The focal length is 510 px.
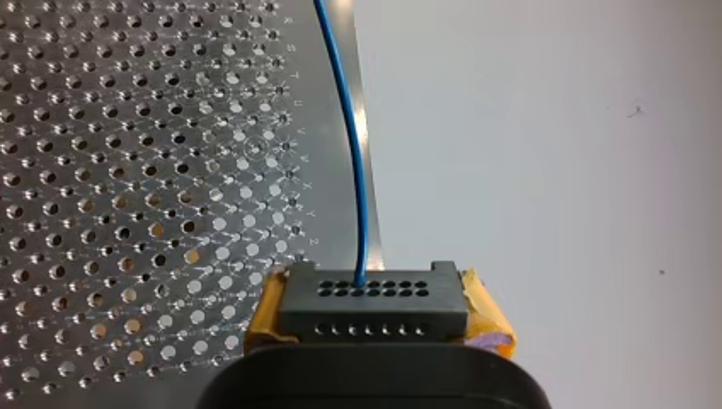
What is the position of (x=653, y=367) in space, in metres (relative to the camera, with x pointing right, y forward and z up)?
(0.262, 0.466, -0.134)

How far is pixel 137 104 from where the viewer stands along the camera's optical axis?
33.9cm

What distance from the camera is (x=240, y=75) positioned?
358 millimetres

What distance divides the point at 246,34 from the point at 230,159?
0.089 metres

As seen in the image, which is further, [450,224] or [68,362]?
[450,224]

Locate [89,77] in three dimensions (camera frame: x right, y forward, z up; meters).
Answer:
(-0.177, 0.333, 0.091)

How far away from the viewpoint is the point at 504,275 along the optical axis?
0.442 meters

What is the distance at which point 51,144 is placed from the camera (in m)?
0.326

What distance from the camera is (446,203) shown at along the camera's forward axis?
1.448 ft

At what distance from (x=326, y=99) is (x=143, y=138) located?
0.127 m

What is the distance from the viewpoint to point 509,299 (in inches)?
17.37

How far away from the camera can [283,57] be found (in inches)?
14.42

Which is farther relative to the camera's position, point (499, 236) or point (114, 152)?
point (499, 236)

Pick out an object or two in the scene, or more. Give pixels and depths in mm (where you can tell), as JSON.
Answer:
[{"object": "black connector", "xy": [375, 297]}, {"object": "blue cable", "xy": [356, 152]}, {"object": "perforated table", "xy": [126, 169], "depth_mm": 335}]

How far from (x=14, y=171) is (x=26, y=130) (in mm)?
27

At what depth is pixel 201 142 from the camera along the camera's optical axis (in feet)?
1.140

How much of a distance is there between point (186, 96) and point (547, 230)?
31.6cm

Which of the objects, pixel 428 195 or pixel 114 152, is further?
pixel 428 195
